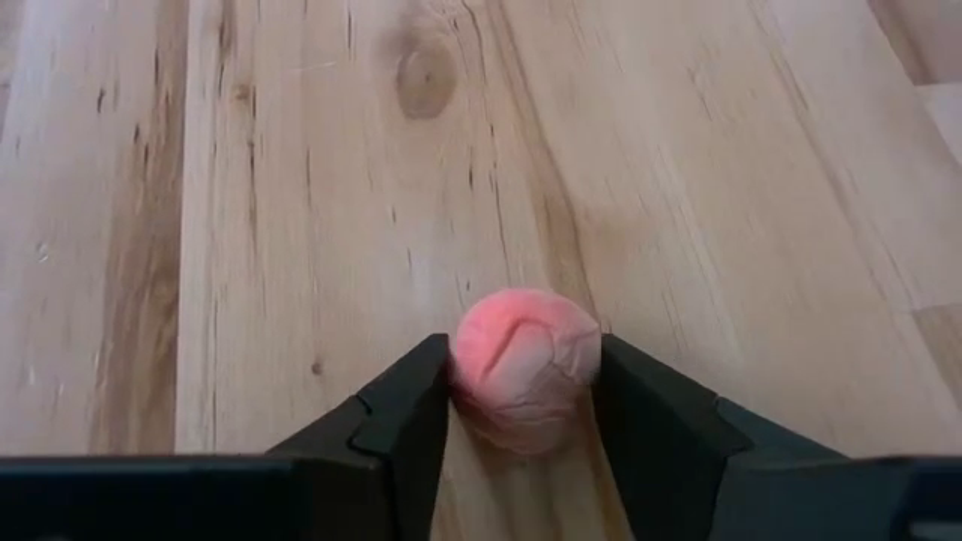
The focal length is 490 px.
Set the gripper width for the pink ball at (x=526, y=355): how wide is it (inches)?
1.0 inches
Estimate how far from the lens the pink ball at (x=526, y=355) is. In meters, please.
0.091 meters
